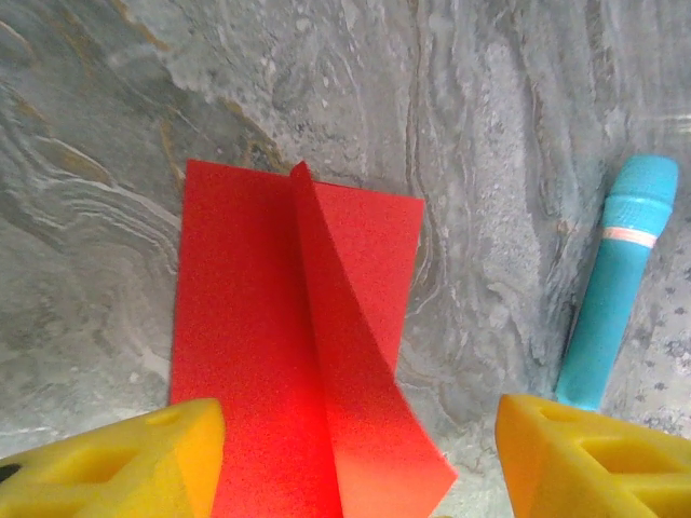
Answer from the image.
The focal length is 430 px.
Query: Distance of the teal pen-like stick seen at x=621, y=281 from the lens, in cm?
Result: approx. 31.8 centimetres
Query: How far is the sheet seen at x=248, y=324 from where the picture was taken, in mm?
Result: approx. 133 millimetres
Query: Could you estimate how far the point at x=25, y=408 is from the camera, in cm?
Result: approx. 9.9 centimetres
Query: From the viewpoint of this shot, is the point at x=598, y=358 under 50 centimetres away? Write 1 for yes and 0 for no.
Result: 1
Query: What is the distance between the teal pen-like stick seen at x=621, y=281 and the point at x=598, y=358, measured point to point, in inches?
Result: approx. 2.4 inches
